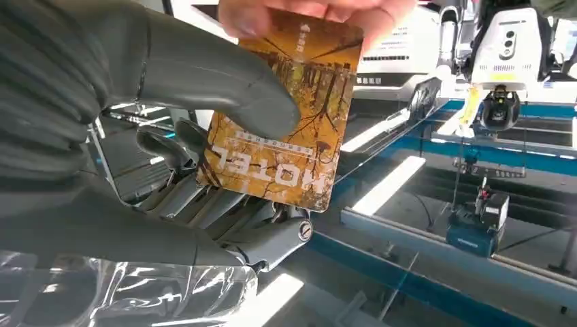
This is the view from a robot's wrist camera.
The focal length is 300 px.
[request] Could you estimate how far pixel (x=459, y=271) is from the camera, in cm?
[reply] I'd say 193.3 centimeters.
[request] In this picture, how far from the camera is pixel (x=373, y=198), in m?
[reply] Estimated at 2.691 meters.
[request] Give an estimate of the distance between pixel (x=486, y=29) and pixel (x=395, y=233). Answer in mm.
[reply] About 1455 millimeters.
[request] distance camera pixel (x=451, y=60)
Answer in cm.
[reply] Roughly 161.9 centimeters from the viewpoint.
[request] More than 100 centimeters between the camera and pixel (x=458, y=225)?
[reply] Yep.
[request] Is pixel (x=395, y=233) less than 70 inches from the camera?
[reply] Nope.
